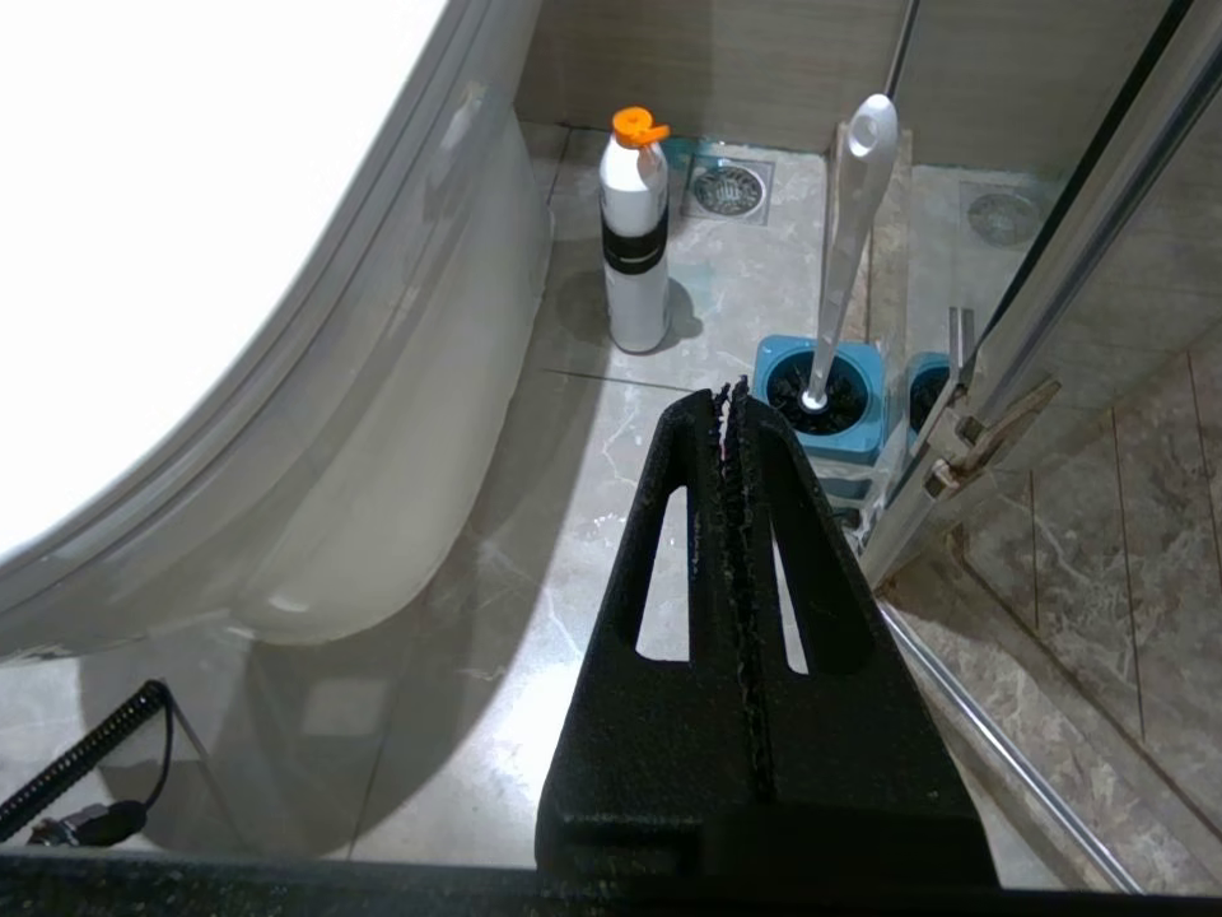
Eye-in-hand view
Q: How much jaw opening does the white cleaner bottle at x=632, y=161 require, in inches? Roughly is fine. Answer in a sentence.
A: The white cleaner bottle at x=632, y=161 is approximately 2 in in width.
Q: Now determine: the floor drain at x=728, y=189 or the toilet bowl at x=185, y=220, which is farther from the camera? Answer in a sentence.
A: Between the floor drain at x=728, y=189 and the toilet bowl at x=185, y=220, the greater distance from the camera belongs to the floor drain.
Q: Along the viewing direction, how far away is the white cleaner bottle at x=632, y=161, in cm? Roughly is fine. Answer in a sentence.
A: The white cleaner bottle at x=632, y=161 has a depth from the camera of 62 cm.
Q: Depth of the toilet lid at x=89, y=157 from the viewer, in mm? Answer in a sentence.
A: The camera sees the toilet lid at x=89, y=157 at a depth of 408 mm.
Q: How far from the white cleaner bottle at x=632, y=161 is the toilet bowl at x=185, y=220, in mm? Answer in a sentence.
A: The actual distance between the toilet bowl at x=185, y=220 and the white cleaner bottle at x=632, y=161 is close to 334 mm.
